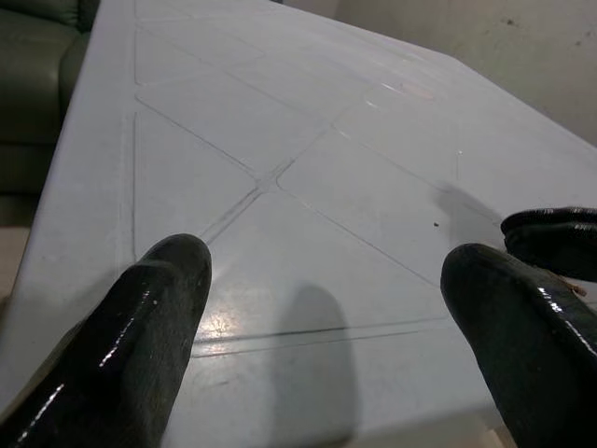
### For this image, determine the depth of pixel [257, 67].
Pixel [257, 67] sits 36.7 cm from the camera.

### For this image, determine the depth of pixel [121, 279].
Pixel [121, 279] sits 7.2 cm from the camera.

### For this image, determine the depth of pixel [265, 365].
Pixel [265, 365] sits 11.8 cm from the camera.

### For this image, determine the depth of pixel [59, 86].
Pixel [59, 86] sits 83.3 cm from the camera.

